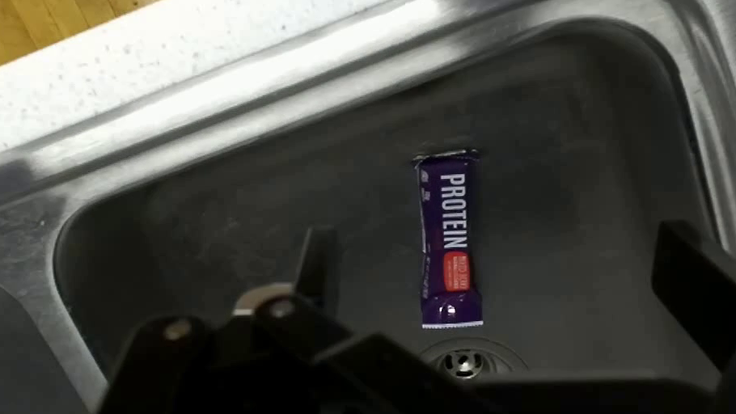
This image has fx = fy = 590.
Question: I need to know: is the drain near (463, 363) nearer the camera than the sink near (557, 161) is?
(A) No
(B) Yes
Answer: A

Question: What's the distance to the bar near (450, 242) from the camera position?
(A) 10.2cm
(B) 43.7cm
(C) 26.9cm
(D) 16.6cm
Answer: B

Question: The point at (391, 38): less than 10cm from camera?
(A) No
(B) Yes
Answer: A

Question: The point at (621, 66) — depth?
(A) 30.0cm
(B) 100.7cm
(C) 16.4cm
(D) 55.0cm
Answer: A

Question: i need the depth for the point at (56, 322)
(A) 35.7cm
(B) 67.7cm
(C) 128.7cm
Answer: A

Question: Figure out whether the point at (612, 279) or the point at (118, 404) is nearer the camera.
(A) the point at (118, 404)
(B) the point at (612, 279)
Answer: A

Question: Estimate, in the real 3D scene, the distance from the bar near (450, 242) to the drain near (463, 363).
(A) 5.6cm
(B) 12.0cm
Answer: B

